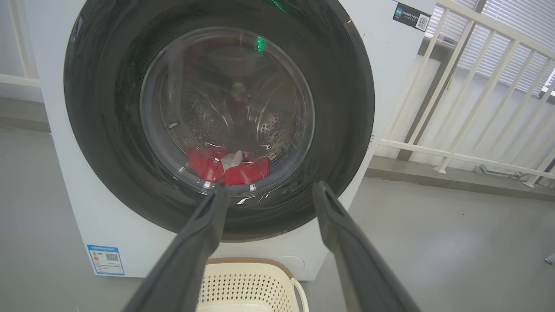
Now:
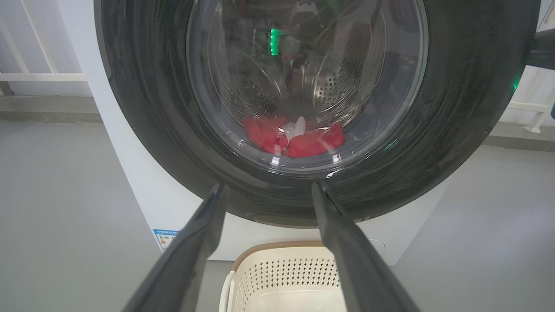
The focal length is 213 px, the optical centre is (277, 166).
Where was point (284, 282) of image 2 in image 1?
[214, 298]
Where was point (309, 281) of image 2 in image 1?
[238, 296]
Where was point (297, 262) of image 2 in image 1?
[227, 278]
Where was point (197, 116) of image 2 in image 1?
[144, 145]
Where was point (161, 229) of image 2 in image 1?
[96, 244]
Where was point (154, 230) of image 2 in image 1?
[88, 246]
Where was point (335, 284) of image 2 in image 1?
[261, 298]
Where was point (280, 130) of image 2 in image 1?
[218, 160]
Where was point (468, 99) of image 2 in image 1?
[345, 151]
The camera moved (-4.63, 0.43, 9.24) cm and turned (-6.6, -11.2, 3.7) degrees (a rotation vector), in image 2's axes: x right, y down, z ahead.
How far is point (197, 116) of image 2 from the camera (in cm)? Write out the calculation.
Same point in image 1: (144, 145)
Lens distortion: small
Corrected for the turn = (144, 145) rotated by (6.6, 11.2, -3.7) degrees = (193, 130)
Disparity in y = 130 - 116 = 14 px
Pixels from centre = 130 - 166 = -36 px
Depth = (focal length × move down - pixels from centre × move ahead) / disparity = (213 × 0.43 - (-36) × 9.24) / 14 = (91.59 - (-332.64)) / 14 = 424.23 / 14 = 30.3 cm
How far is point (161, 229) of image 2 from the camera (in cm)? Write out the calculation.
Same point in image 1: (96, 244)
Lens distortion: too large to triangulate
Estimated depth ≈ 46.0 cm
